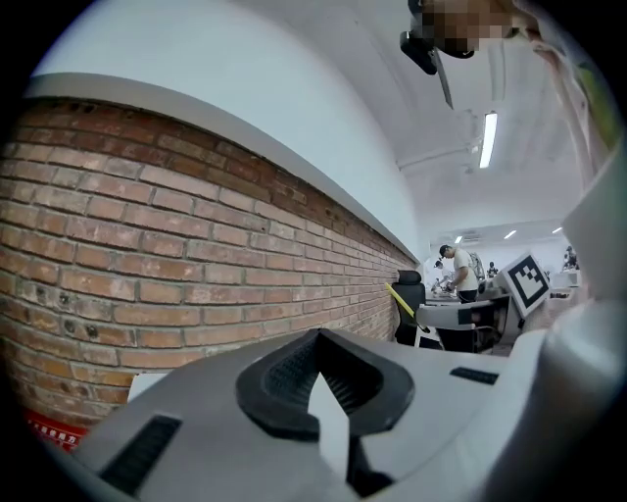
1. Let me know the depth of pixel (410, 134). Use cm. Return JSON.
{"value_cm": 161.9}
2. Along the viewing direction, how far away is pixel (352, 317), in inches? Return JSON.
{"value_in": 32.8}
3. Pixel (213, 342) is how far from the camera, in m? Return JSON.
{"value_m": 0.324}
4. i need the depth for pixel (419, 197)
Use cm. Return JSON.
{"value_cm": 275.3}
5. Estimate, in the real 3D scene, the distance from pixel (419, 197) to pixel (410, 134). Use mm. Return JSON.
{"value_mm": 1537}
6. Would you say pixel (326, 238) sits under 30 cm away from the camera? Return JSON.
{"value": false}
